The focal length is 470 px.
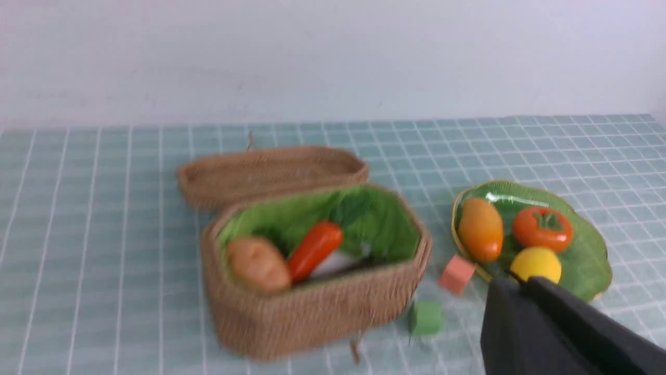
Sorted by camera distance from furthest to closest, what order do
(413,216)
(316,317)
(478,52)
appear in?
(478,52), (413,216), (316,317)

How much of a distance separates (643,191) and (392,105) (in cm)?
52.6

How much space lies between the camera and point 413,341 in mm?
631

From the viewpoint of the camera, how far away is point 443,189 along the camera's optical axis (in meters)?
0.854

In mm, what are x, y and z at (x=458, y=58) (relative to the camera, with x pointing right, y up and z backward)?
(232, 256, -897)

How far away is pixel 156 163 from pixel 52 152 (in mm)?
165

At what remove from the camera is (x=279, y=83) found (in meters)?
0.845

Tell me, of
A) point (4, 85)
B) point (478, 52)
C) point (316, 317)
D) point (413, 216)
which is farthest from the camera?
point (478, 52)

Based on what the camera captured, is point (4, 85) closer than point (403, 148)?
Yes

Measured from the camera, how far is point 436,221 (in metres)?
0.796

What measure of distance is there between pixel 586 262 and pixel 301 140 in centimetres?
52.4

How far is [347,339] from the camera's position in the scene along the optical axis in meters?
0.611

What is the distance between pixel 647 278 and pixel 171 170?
806mm

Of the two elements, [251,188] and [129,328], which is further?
[251,188]

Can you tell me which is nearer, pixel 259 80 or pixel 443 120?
pixel 259 80

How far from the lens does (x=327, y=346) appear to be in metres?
0.603

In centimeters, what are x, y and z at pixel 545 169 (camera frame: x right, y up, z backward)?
(41.4, 4.7, -93.8)

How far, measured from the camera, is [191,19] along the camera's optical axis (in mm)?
729

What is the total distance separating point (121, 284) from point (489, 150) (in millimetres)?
710

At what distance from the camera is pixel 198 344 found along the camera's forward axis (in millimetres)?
580

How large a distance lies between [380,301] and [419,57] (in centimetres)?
49.9

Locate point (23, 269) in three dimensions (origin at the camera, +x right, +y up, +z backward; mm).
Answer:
(-410, -100, -618)

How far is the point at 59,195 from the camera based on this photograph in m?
0.714
